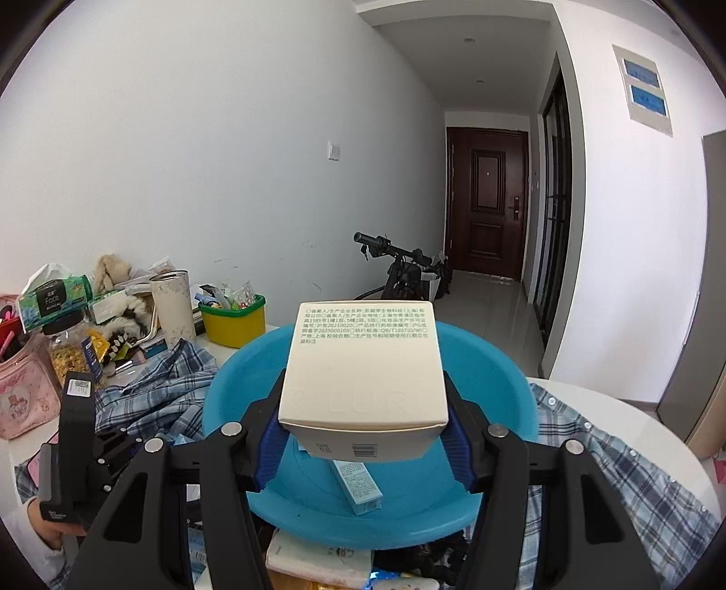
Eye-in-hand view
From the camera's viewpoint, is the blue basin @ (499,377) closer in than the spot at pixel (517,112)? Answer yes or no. Yes.
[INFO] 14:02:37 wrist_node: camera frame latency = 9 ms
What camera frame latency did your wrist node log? 9 ms
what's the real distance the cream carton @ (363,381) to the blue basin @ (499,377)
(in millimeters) 252
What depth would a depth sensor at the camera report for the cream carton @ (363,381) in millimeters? 95
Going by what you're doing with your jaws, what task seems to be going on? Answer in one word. Sorting
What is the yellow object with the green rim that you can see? It is a small tub filled with assorted items.
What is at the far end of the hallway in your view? It is a dark brown door.
